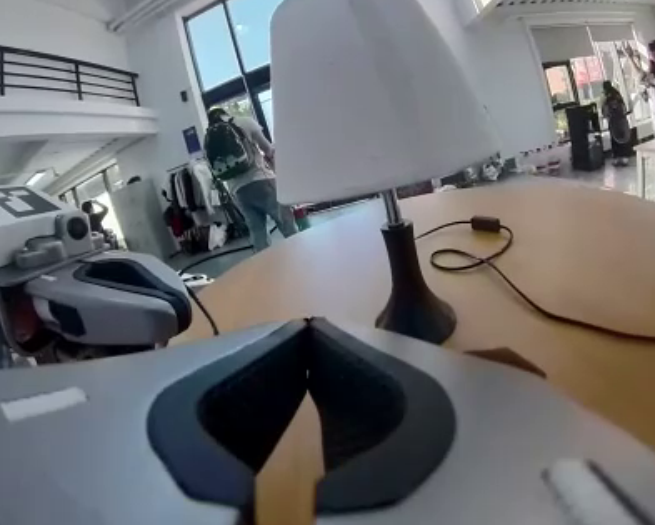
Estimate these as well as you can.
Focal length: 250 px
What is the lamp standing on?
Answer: a wooden table
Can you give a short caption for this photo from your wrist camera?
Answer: Robot gripper facing a table lamp in a bright room
Work out how far the lamp at pixel 375,87 is from the camera's viewpoint. [feet] Digits only.
Answer: 0.4
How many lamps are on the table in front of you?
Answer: one
